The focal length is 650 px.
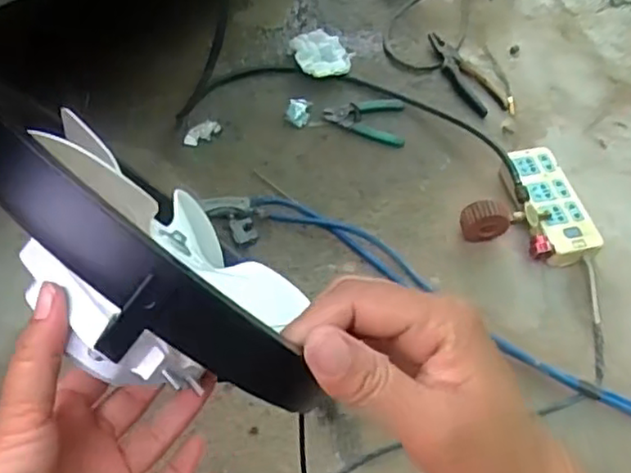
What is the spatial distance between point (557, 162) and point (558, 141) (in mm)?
55

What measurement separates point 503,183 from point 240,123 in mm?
398

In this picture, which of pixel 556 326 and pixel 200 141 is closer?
pixel 556 326

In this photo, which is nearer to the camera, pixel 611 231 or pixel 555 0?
pixel 611 231

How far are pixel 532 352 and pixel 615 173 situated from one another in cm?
33.4

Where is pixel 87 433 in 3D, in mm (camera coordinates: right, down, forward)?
(-115, 100, 329)

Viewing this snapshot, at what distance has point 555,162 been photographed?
0.952m

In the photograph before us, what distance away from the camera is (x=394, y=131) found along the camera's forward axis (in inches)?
39.41

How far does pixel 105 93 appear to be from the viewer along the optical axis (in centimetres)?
88.7

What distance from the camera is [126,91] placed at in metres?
0.911

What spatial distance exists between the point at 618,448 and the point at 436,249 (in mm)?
320

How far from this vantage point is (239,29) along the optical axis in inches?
42.99

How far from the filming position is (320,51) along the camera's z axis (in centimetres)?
106.6

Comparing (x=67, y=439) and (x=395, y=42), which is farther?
(x=395, y=42)

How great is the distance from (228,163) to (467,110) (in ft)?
1.268

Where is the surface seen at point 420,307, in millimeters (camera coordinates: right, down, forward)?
(41, 28, 260)

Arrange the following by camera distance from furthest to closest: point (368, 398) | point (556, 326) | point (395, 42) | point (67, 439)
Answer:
point (395, 42) → point (556, 326) → point (67, 439) → point (368, 398)

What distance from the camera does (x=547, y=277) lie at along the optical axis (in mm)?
880

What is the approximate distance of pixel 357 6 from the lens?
1166mm

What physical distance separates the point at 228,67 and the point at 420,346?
0.853 metres

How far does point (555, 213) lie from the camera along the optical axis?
2.939 feet

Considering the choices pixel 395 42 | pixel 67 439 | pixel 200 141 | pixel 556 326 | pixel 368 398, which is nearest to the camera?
pixel 368 398

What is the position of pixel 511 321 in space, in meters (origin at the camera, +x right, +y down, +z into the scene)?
(0.250, 0.108, 0.838)
